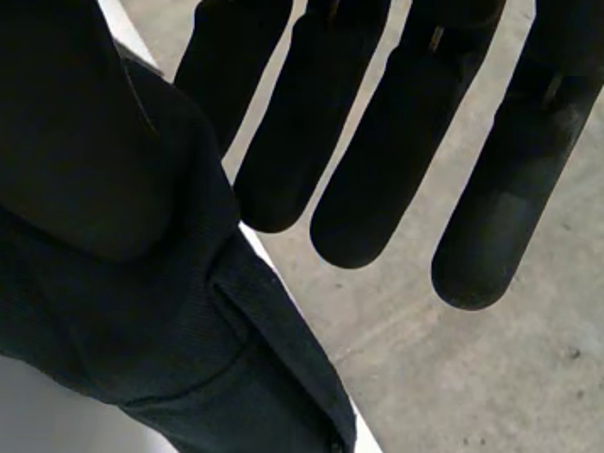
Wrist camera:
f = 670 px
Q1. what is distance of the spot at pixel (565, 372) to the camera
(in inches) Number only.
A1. 18.1

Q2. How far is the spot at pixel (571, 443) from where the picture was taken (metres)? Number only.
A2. 0.444

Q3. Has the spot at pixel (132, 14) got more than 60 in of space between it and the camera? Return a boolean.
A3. False

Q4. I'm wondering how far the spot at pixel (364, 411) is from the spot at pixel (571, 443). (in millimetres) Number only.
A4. 147

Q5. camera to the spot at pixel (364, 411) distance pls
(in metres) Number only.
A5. 0.509

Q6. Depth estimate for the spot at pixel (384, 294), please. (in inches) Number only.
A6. 21.1

